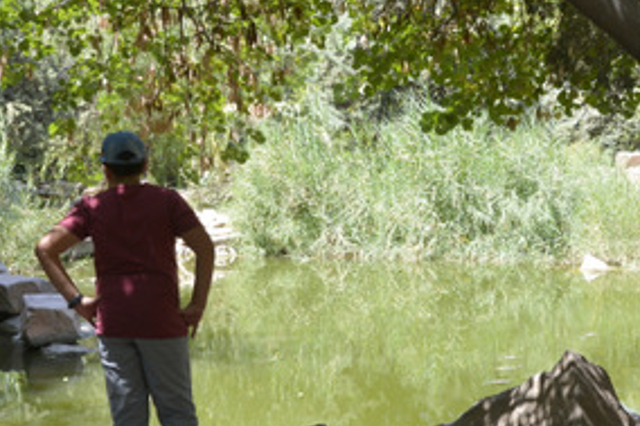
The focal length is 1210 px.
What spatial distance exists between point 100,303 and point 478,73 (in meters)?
3.02

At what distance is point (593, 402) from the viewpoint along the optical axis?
6.10 m

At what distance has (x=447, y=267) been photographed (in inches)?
797

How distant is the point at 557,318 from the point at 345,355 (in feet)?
10.4

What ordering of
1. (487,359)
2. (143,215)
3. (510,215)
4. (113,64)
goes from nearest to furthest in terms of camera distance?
(143,215) → (113,64) → (487,359) → (510,215)

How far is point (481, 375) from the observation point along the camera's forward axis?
1208cm

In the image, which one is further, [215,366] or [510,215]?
[510,215]

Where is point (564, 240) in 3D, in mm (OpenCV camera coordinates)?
(4090, 457, 20341)

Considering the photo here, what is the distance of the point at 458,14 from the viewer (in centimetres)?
672

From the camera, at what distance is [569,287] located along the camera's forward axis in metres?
17.7

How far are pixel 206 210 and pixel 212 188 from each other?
0.50 m

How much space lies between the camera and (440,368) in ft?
41.0

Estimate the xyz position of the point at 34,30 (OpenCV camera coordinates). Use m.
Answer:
(-1.65, -1.05, 7.02)

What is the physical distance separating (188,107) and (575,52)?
222 cm

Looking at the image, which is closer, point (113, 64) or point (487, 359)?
point (113, 64)

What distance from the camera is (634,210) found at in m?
19.8

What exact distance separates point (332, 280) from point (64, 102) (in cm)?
1300

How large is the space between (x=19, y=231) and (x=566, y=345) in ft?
34.8

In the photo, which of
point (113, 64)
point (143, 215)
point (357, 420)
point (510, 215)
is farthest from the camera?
point (510, 215)

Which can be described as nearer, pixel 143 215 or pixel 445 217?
pixel 143 215

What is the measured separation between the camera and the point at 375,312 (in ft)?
53.3

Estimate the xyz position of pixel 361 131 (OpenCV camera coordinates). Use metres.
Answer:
(0.80, -1.55, 23.31)

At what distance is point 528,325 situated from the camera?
48.4 ft
